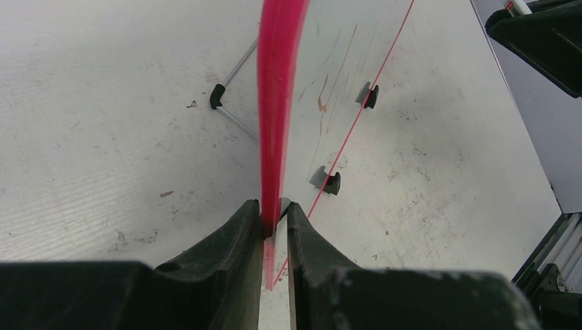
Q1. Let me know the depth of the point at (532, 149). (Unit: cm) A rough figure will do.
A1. The point at (532, 149) lies at roughly 67 centimeters from the camera.

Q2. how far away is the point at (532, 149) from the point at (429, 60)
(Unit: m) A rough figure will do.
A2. Measured in 3D, the distance from the point at (429, 60) to the point at (532, 149) is 0.33 meters.

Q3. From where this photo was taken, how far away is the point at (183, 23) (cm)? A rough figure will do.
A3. Looking through the camera, the point at (183, 23) is about 33 centimeters away.

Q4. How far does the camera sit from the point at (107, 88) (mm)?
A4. The estimated depth of the point at (107, 88) from the camera is 277 millimeters.

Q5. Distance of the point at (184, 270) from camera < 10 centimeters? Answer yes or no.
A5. yes

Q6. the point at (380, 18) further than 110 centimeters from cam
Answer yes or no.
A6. no

